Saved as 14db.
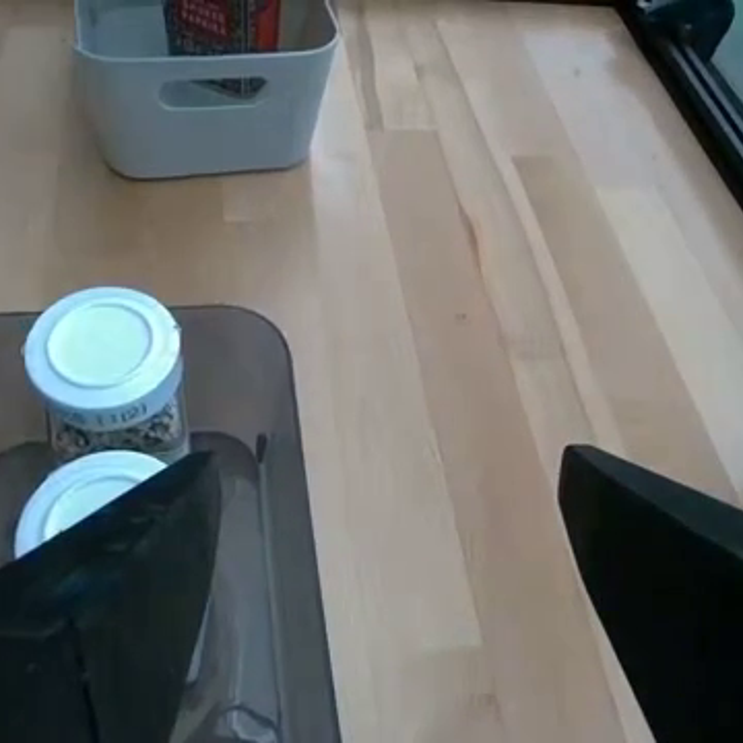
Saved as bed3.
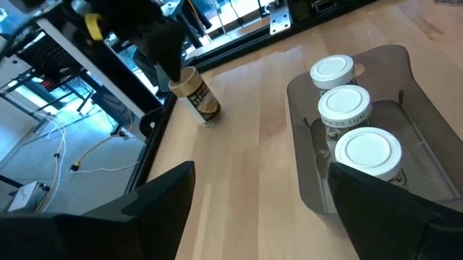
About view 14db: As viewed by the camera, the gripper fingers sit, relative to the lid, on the right.
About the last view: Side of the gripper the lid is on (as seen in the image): right
